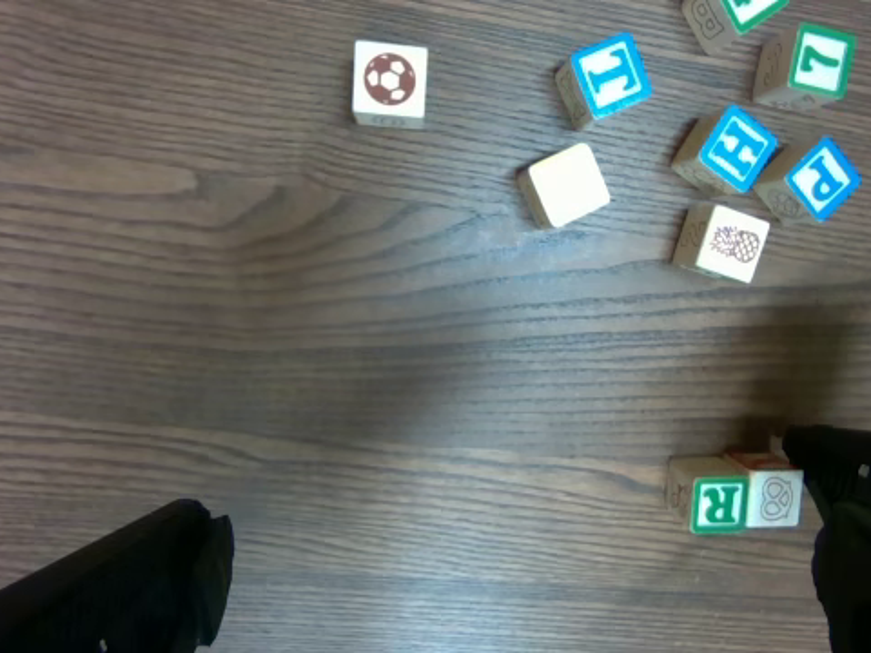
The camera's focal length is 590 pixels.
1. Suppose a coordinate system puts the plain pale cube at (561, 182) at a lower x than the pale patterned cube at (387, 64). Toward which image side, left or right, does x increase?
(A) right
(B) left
B
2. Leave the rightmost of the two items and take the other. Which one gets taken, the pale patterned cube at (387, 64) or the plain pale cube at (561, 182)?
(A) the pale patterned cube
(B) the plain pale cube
A
